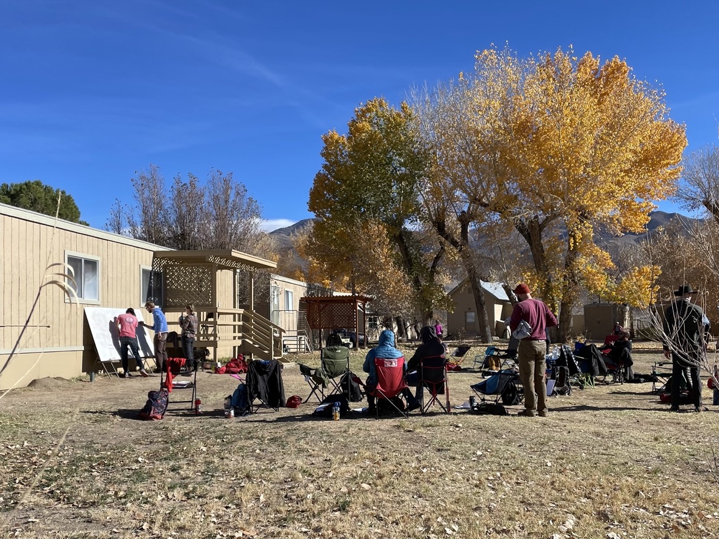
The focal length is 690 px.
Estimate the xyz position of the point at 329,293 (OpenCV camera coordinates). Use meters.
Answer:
(-1.50, 1.21, 34.55)

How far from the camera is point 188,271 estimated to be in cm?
1674

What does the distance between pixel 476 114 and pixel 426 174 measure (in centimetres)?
379

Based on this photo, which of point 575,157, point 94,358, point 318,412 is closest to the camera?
point 318,412

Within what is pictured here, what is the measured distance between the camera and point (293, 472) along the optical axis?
18.5ft

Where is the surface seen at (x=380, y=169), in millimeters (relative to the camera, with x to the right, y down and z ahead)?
(902, -4199, 29024)

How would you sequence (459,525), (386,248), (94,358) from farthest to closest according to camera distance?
(386,248), (94,358), (459,525)

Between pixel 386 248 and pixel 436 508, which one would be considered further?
pixel 386 248

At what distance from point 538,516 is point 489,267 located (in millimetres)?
23045

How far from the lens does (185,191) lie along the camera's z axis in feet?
108

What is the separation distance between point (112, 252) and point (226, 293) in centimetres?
488

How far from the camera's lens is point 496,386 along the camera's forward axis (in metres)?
8.82

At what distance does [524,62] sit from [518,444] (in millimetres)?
21241

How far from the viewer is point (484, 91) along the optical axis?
25.4 meters

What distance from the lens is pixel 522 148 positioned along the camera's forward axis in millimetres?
23165

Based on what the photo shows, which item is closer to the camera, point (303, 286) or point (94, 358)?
point (94, 358)

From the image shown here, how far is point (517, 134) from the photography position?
76.7 feet

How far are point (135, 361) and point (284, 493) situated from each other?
10363mm

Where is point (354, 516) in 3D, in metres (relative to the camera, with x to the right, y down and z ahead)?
(-0.03, 1.63, 4.55)

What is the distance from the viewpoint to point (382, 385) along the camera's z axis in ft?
27.1

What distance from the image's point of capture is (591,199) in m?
22.6

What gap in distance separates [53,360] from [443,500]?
972cm

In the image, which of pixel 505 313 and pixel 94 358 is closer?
pixel 94 358
